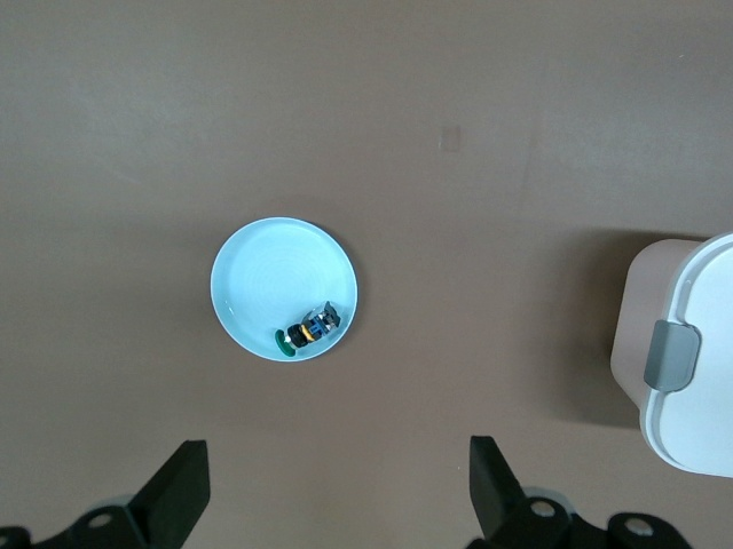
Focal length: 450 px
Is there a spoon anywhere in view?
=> No, there isn't.
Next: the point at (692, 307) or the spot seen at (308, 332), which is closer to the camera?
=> the point at (692, 307)
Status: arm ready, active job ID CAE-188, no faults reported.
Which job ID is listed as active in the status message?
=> CAE-188
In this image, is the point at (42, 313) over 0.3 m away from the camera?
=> yep
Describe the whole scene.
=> A light blue round plate holding a small multicoloured toy-like object sits on a plain brownish-grey surface. A pale container with a white lid and a grey latch is partly in view at the right edge. Two black gripper fingers reach in from the bottom.
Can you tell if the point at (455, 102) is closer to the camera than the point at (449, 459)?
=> yep
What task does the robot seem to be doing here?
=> It seems to be picking up a small toy or placing it on a plate.
